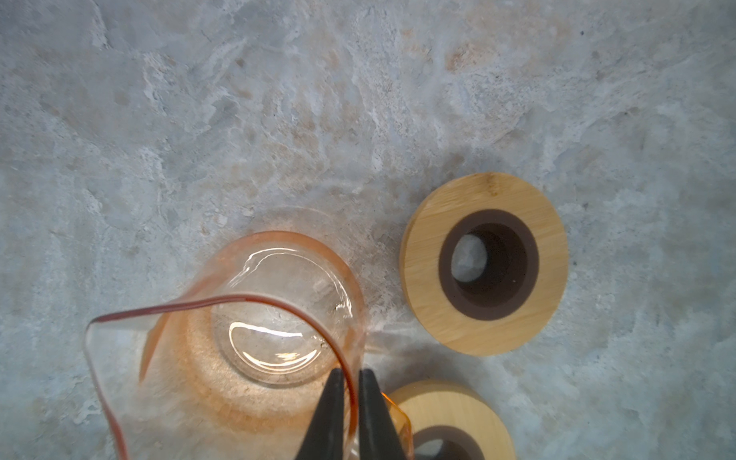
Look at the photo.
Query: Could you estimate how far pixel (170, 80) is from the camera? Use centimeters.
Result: The depth is 15.3 centimeters.
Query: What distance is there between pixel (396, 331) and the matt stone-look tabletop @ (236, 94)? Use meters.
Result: The distance is about 0.174 meters.
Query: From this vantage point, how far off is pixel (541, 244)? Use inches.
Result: Somewhere near 6.6 inches.
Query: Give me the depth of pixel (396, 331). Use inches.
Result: Approximately 7.2 inches.
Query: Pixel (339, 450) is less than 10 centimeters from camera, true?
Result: yes
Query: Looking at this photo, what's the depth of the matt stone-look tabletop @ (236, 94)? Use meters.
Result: Around 0.159 meters.
